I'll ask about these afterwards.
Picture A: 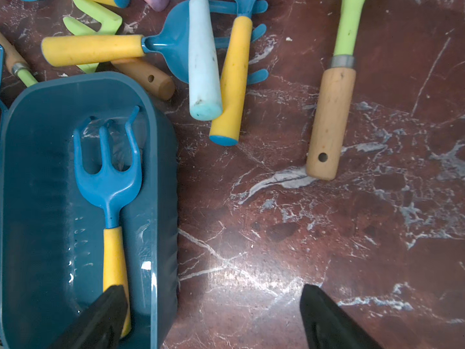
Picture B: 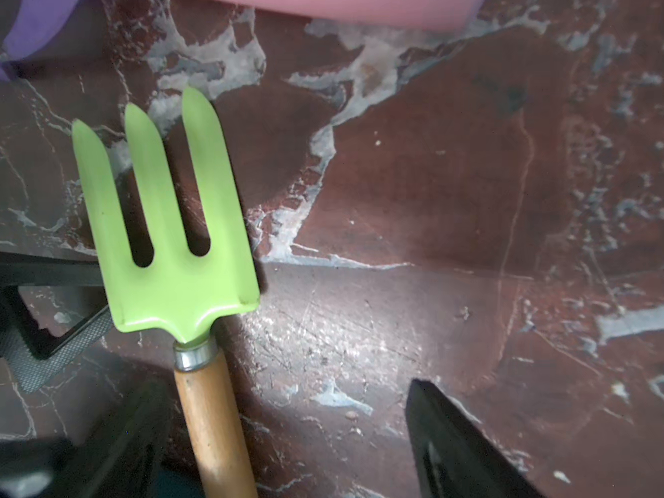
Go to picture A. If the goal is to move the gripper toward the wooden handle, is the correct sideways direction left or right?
right

